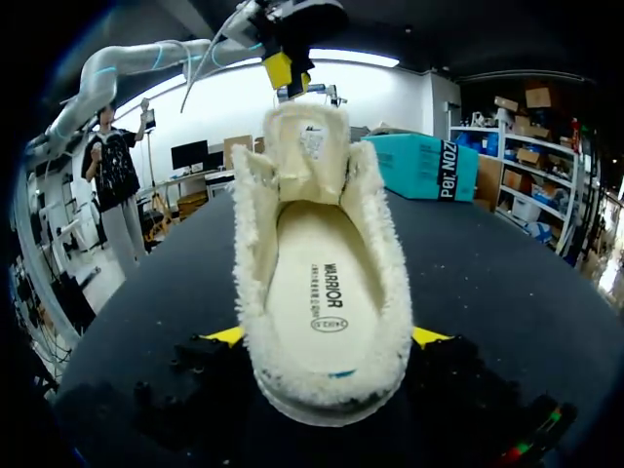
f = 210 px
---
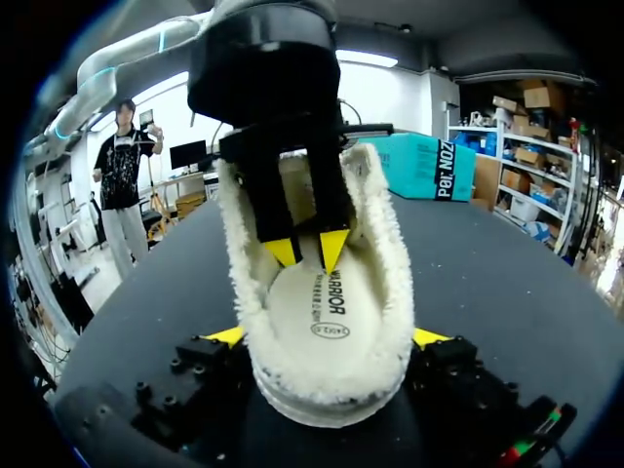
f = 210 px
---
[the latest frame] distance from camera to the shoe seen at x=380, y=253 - 9.5 cm
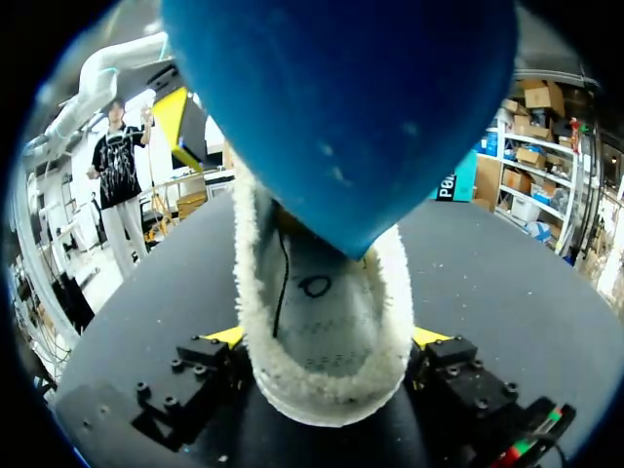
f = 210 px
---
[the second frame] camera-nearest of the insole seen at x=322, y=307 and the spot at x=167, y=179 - the insole seen at x=322, y=307
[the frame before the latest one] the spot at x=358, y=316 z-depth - 9.6 cm
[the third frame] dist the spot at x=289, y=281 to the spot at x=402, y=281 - 8.8 cm
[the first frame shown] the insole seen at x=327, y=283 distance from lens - 10.8 cm
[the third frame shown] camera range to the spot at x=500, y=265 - 17.6 cm
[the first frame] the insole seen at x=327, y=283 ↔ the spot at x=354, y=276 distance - 1.5 cm
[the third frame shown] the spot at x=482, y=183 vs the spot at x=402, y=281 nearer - the spot at x=402, y=281
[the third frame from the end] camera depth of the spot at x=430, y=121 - 292.3 cm
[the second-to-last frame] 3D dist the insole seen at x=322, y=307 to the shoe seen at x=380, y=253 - 4.1 cm
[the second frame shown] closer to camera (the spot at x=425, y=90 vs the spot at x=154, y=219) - the spot at x=154, y=219
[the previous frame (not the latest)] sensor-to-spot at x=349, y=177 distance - 13.4 cm
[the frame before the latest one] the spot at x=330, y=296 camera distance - 11.4 cm
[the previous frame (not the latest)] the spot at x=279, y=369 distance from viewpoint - 5.6 cm
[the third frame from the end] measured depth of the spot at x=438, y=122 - 291.2 cm
